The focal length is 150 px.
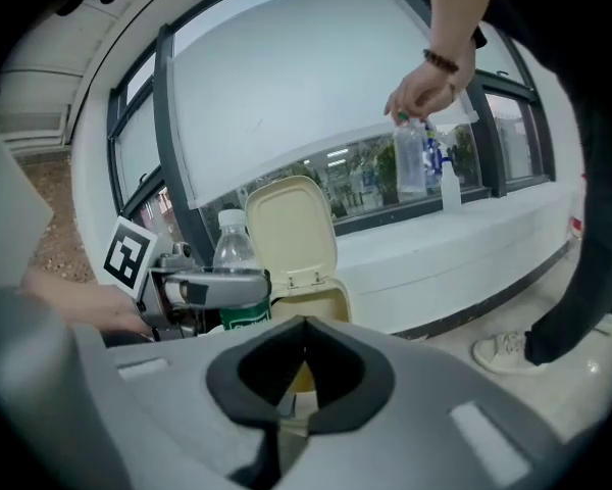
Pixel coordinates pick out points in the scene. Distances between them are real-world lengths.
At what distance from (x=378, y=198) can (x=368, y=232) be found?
0.24 meters

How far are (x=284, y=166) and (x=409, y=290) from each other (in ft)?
2.28

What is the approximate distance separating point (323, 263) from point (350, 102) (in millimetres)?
718

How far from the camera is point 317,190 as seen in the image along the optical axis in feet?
0.98

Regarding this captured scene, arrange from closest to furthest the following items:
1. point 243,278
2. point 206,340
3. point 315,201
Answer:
point 206,340 → point 243,278 → point 315,201

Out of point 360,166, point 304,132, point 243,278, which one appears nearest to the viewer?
point 243,278

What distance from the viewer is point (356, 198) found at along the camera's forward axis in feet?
2.35

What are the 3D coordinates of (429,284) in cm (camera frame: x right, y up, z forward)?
(35.5, -11.6, 36.5)

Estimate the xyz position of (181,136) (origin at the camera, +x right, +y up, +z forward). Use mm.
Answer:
(-746, 638, 637)

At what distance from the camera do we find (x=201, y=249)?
74.9 cm

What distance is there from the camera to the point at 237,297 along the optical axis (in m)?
0.14

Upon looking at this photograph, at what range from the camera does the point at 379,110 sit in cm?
51.1

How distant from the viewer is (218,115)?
1.926ft

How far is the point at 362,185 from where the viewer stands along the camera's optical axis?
0.69 metres

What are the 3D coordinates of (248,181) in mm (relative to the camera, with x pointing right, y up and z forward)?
(-286, 314, 697)

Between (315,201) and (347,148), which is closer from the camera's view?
(315,201)

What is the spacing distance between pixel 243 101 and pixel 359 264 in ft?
2.95

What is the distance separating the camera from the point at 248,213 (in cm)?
33.4

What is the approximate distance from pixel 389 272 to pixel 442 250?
0.16m

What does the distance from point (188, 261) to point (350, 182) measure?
716 mm

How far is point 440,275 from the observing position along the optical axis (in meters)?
0.35

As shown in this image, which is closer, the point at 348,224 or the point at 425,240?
the point at 425,240
